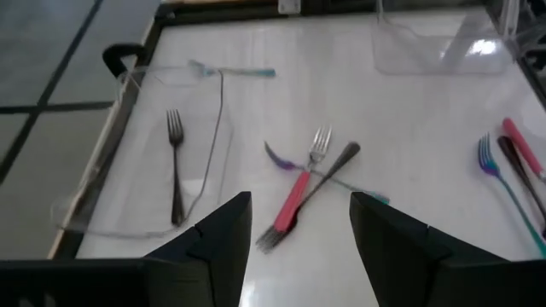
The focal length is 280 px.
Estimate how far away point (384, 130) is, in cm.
48.2
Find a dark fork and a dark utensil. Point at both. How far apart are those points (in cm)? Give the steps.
Dark fork: pixel (175, 129), depth ~ 51.4 cm
Dark utensil: pixel (270, 239), depth ~ 39.6 cm
Difference in the image plane ~ 24.6 cm
Depth difference = 51.4 - 39.6 = 11.8 cm
Total distance = sqrt(difference in the image plane**2 + depth difference**2) = sqrt(24.6**2 + 11.8**2) = 27.3 cm
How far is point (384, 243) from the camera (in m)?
0.08
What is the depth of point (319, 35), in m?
0.64
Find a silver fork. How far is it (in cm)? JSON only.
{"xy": [281, 227], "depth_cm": 37.1}
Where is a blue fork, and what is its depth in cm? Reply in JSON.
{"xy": [488, 165], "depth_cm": 42.3}
